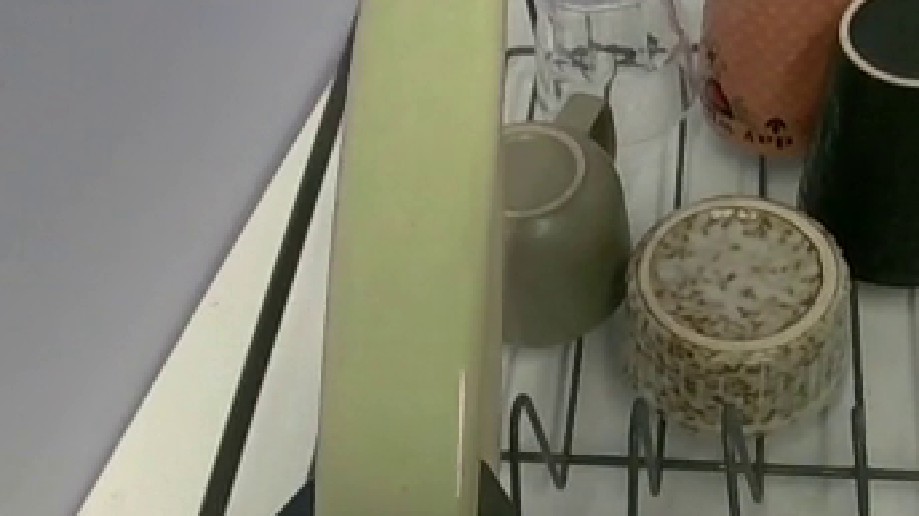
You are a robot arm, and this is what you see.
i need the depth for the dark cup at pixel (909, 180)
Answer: 30.9 centimeters.
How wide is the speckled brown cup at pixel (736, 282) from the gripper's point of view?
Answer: 6.4 centimeters.
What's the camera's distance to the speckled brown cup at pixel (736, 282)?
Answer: 31.6 centimeters.
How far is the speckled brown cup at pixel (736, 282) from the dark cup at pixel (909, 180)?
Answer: 5.9 centimeters.
